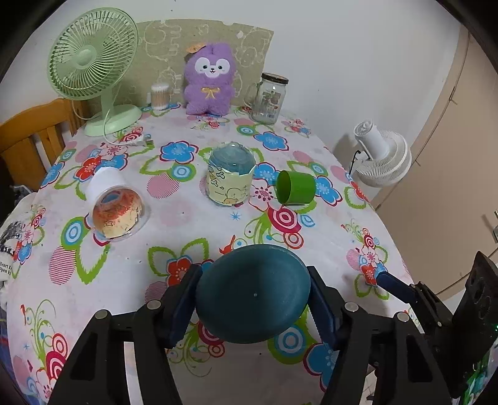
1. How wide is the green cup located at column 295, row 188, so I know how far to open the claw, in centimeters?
6.7 centimeters
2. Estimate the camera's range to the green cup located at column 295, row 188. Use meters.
Looks like 0.269 meters.
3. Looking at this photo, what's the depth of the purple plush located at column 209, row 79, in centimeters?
I'd say 38.8 centimeters.
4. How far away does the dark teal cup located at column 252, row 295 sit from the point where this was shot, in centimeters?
About 8.9 centimeters from the camera.
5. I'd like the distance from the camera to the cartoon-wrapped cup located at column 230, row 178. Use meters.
Roughly 0.231 meters.
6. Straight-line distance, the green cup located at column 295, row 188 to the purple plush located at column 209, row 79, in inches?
I get 14.7 inches.
